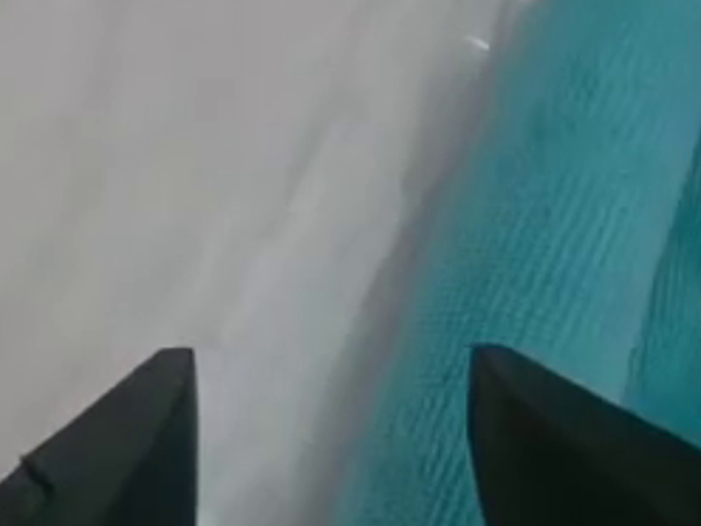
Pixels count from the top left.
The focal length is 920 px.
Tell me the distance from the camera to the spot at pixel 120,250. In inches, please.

6.8

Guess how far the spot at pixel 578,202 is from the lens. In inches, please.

6.7

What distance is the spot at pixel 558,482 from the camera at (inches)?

3.3

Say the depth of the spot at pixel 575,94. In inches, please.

7.1

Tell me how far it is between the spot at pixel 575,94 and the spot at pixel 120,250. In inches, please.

3.7

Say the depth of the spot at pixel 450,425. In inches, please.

6.1

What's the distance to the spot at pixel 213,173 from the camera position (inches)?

7.3

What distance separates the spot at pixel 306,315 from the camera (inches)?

7.1

